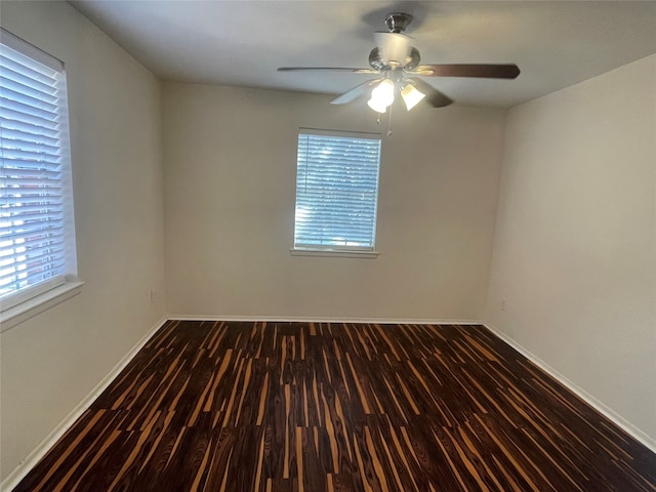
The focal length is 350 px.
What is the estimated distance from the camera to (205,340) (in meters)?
3.29

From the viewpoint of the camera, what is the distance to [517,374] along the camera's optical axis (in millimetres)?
2971

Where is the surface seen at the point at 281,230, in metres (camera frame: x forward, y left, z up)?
(3.69, 0.49, 0.17)

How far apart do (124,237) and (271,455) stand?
6.41ft

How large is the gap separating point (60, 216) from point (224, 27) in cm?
147

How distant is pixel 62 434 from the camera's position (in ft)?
6.54

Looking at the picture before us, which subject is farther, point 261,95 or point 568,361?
point 261,95

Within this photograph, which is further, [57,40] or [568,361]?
[568,361]

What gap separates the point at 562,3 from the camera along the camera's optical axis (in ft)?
5.55

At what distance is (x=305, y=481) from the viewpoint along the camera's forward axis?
1776 millimetres

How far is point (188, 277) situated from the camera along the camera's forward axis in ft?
12.1

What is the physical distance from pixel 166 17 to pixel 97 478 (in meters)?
2.50

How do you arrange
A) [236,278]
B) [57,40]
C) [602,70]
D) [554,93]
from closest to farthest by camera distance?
1. [57,40]
2. [602,70]
3. [554,93]
4. [236,278]

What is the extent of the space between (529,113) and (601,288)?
1.79 m

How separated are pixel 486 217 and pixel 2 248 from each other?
401cm

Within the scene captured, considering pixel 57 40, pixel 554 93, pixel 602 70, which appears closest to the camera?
pixel 57 40

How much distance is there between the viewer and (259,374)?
2.75 meters

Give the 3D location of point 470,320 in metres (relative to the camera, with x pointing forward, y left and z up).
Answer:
(4.08, -1.67, -0.87)

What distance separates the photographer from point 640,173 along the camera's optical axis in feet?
7.61

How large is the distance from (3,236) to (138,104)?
174 cm

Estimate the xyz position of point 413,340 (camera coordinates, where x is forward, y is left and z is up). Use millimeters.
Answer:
(3551, -869, -963)

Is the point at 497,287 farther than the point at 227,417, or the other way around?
the point at 497,287

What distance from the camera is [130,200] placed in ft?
9.29
